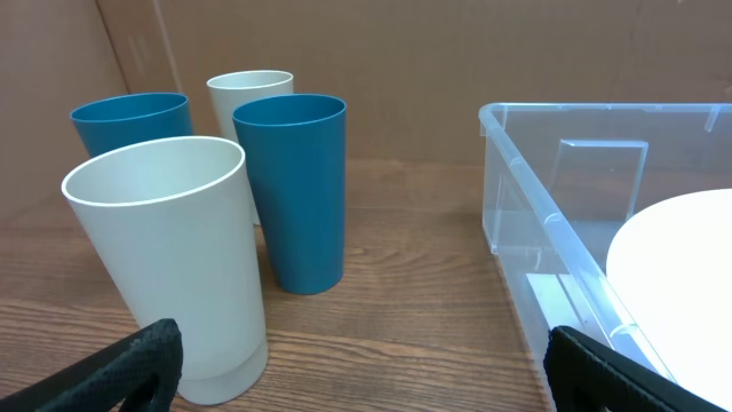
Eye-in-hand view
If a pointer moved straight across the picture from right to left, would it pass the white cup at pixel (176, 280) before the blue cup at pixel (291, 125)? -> no
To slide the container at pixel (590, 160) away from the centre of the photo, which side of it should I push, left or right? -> left
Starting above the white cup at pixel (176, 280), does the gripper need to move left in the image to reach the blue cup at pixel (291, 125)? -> no
